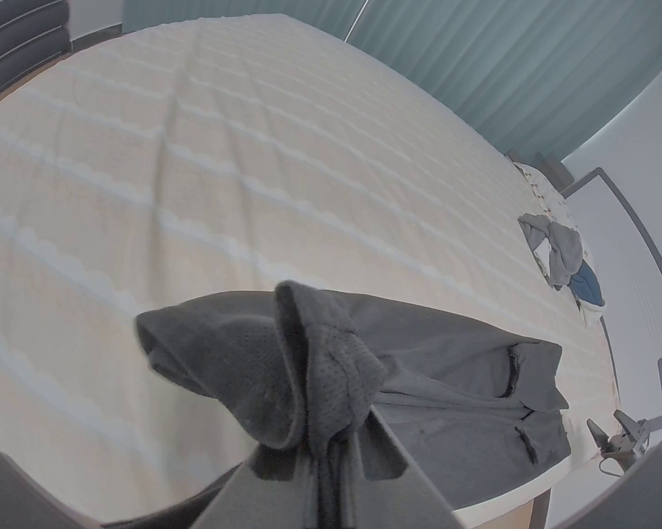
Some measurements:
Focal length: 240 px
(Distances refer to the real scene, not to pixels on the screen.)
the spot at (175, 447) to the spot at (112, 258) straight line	13.2 cm
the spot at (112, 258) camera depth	13.1 cm
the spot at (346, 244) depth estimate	23.7 cm
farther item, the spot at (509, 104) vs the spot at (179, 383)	The spot at (509, 104)
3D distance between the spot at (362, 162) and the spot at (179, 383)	32.8 cm
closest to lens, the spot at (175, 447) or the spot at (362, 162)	The spot at (175, 447)
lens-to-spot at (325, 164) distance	28.3 cm
